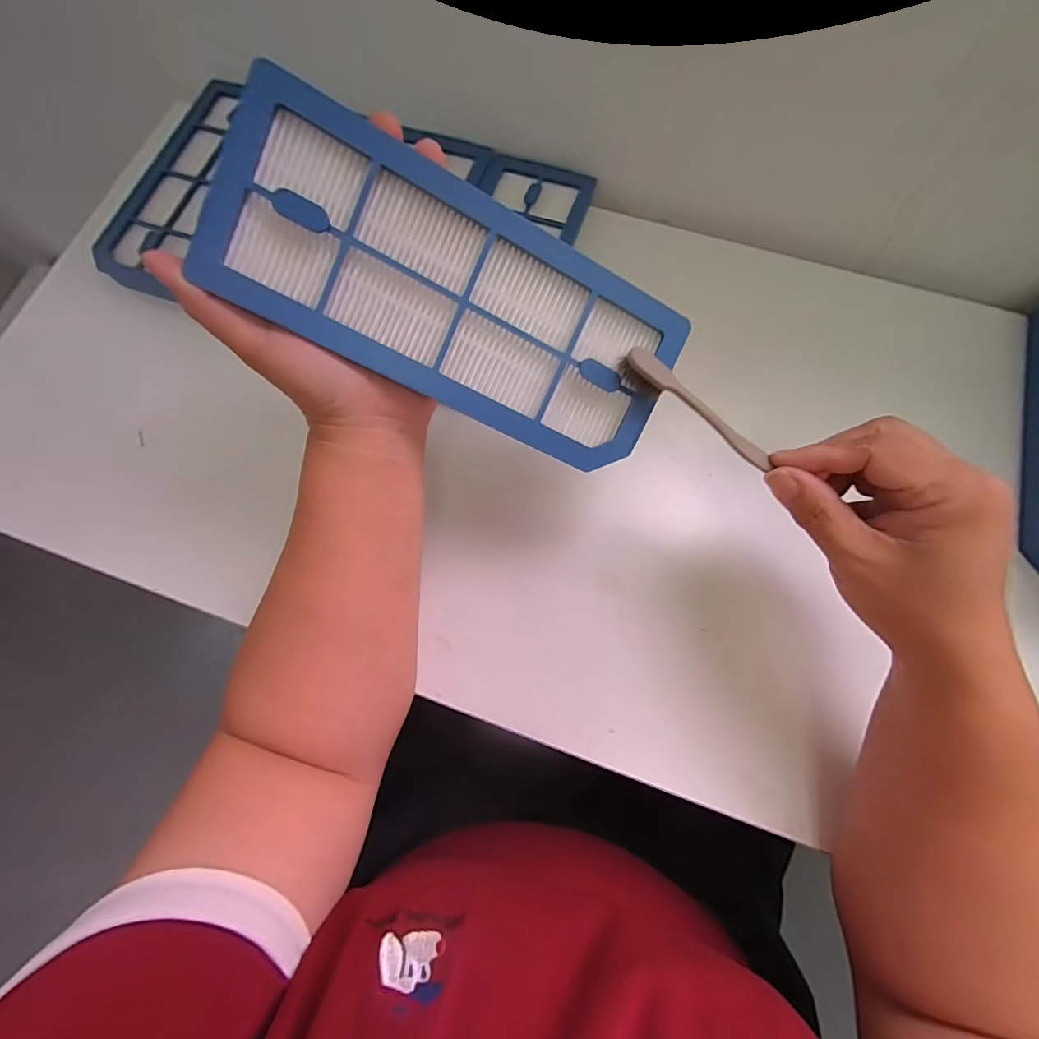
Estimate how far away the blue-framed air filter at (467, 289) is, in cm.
20.6
